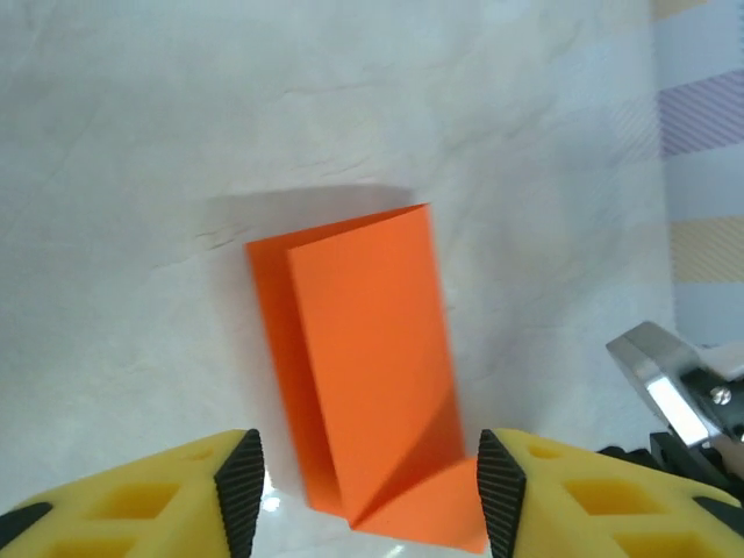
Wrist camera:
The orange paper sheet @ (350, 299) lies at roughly six inches from the camera.
